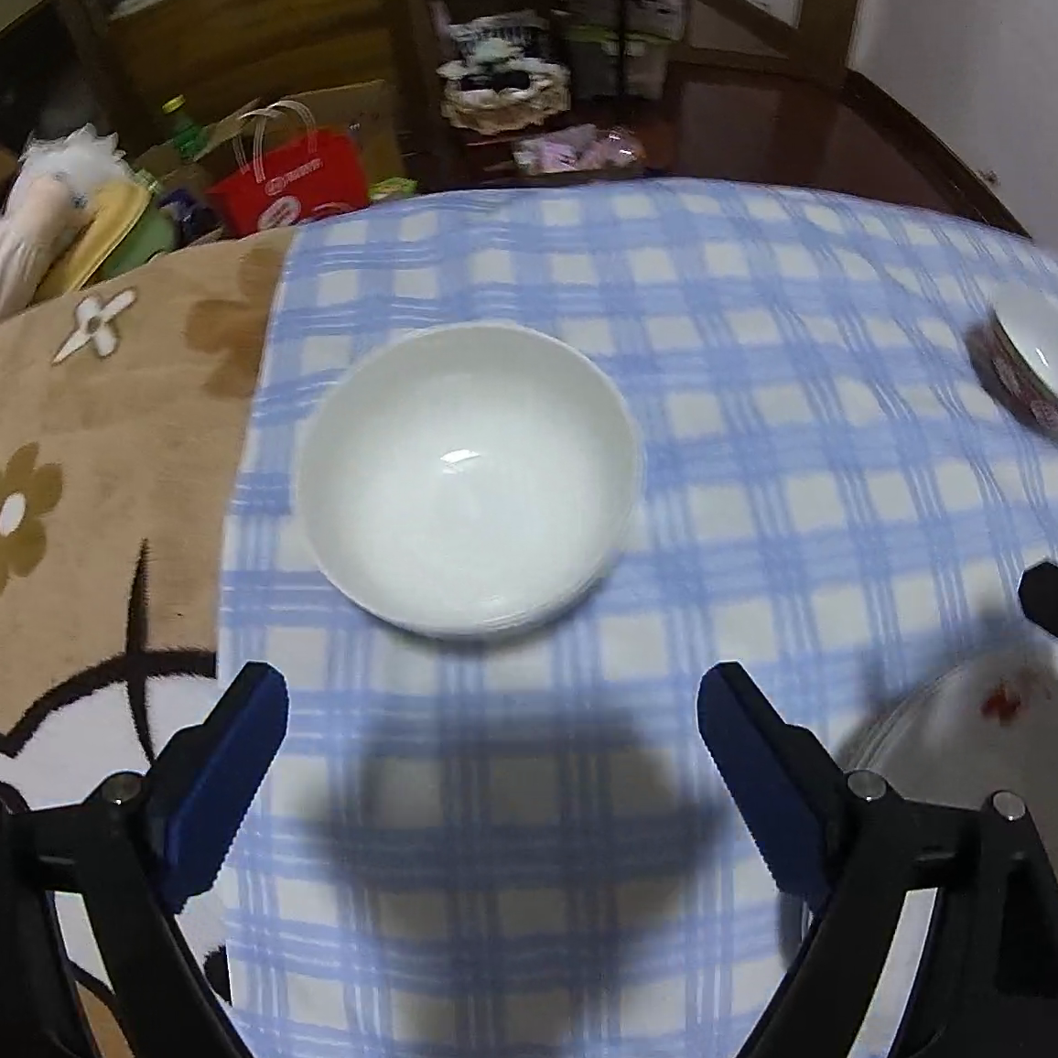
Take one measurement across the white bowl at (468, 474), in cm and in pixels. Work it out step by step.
Actual size ≈ 13.5 cm
Opposite edges: (313, 551), (627, 410)
Size in the image = √((627 - 313)² + (551 - 410)²) = 344 px
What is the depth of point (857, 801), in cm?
6.3
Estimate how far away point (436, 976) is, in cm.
17.7
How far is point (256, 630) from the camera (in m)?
0.24
